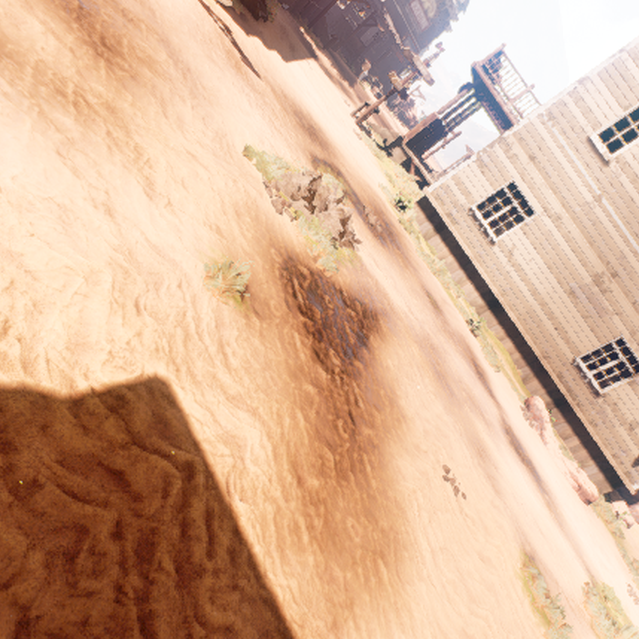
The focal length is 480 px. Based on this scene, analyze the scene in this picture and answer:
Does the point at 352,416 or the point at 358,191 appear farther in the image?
the point at 358,191

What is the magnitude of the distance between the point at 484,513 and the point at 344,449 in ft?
10.3

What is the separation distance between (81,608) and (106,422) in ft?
2.91

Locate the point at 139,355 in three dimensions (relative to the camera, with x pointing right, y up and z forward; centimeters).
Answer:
(-118, -23, 309)

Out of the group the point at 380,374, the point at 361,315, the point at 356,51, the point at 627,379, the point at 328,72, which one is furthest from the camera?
the point at 356,51

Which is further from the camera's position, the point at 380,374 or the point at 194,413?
the point at 380,374

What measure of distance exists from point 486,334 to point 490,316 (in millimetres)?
1024

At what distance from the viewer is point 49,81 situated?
12.8 feet

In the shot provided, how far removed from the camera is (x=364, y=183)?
13.2 metres

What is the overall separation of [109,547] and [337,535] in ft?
6.50

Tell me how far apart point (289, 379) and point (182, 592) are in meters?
2.15

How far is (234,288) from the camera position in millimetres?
4189

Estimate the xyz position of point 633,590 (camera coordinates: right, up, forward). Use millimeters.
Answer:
(7845, -6758, 12371)

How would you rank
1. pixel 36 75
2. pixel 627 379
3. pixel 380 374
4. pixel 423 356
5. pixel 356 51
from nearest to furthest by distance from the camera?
pixel 36 75
pixel 380 374
pixel 423 356
pixel 627 379
pixel 356 51

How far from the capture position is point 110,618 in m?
2.15

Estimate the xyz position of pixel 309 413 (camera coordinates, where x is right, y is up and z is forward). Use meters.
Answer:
(-0.10, -0.85, 4.39)

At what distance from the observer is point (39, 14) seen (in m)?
4.41

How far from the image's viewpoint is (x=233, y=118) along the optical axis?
24.1 feet

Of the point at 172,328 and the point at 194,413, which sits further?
the point at 172,328

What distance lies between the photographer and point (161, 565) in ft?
8.01

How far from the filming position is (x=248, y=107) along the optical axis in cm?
822

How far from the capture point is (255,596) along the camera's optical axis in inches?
113

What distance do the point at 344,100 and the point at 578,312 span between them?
1244 centimetres
